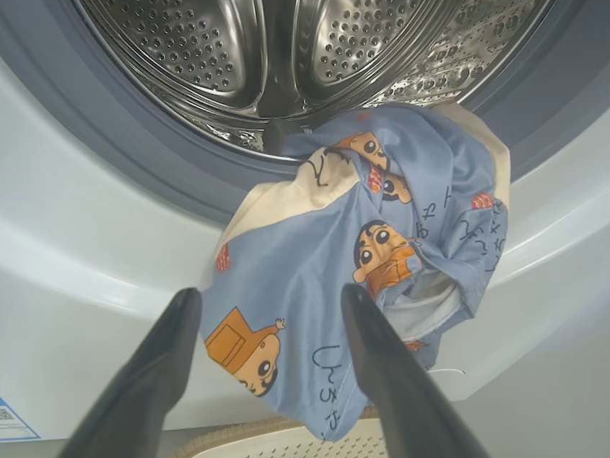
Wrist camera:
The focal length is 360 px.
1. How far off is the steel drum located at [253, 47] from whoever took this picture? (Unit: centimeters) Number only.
45.3
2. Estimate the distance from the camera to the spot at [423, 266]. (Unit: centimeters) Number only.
19.2
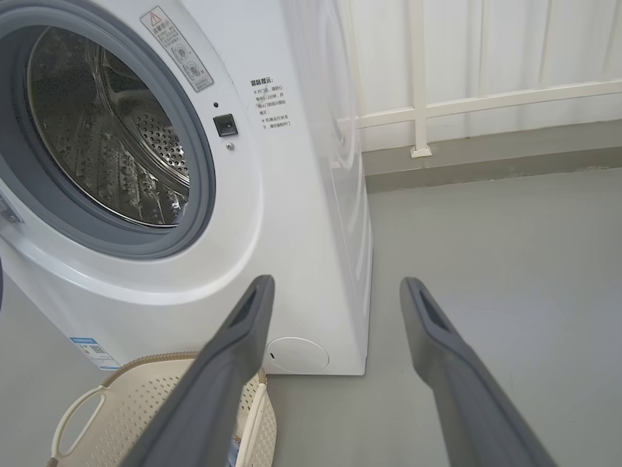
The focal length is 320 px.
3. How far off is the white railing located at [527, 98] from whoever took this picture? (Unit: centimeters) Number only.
89.5
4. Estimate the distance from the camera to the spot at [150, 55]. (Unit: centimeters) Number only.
31.5
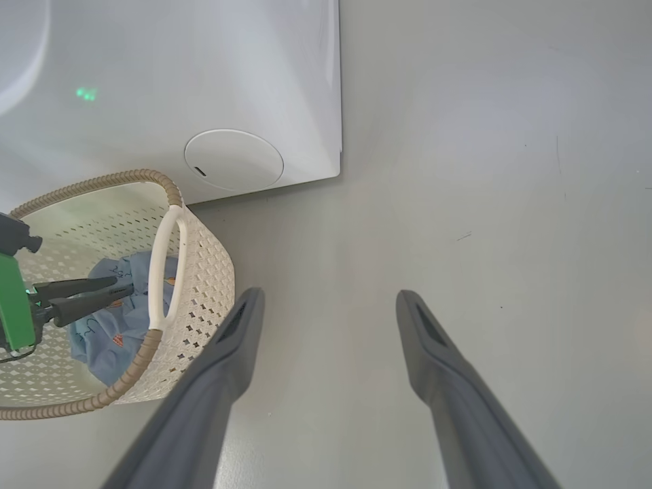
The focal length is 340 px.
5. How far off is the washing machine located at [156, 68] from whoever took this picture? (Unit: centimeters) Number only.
25.3
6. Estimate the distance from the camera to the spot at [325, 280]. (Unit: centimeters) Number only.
36.4
